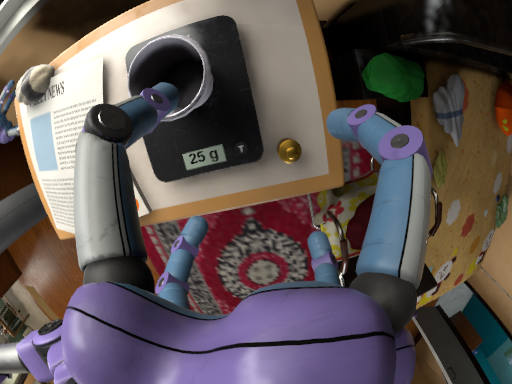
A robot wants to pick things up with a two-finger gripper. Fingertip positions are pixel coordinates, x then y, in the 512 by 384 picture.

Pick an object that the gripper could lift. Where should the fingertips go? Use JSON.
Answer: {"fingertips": [[274, 162], [301, 136]]}

